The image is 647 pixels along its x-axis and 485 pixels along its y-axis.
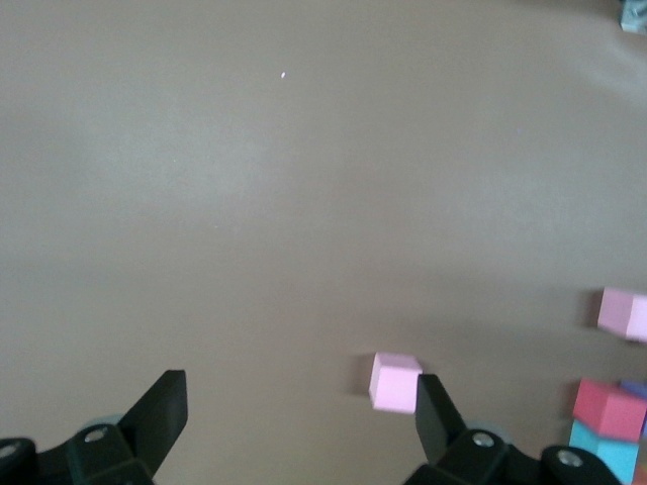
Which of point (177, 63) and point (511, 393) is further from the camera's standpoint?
point (511, 393)

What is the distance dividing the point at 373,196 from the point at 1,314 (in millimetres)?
609

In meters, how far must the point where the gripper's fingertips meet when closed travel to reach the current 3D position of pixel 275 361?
0.47

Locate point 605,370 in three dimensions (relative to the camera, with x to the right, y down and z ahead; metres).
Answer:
(0.445, 0.198, 0.621)

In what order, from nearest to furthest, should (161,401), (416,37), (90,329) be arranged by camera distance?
(161,401), (416,37), (90,329)

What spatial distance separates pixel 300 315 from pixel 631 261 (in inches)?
20.54

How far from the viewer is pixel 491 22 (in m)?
0.57

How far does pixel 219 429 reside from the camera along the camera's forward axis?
2.057ft

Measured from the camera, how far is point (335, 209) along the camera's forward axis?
0.60 metres

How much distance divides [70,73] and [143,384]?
0.49 m

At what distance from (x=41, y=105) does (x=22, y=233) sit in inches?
7.76

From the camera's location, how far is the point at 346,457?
0.63 m

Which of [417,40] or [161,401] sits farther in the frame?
[417,40]

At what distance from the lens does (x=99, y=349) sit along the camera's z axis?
2.017 feet

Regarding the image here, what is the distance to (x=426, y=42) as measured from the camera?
1.885ft

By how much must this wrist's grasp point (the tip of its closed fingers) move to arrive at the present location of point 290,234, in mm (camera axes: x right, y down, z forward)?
(-45, -80, 435)

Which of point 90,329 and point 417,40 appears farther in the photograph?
point 90,329

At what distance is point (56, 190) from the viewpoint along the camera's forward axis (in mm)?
592

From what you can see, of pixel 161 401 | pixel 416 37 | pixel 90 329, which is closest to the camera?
pixel 161 401

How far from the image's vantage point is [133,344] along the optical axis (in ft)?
2.02

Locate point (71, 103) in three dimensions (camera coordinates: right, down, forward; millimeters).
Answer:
(-382, -215, 581)

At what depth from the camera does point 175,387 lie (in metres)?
0.14

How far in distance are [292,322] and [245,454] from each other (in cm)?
23.3

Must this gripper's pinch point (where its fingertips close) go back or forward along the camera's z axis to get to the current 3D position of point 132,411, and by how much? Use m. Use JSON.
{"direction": "back", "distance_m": 0.045}

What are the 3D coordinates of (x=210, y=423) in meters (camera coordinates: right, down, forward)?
(-0.186, 0.285, 0.626)

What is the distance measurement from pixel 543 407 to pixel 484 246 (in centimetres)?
28.2

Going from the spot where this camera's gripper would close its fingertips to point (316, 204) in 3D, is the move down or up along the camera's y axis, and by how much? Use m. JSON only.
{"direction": "up", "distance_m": 0.126}
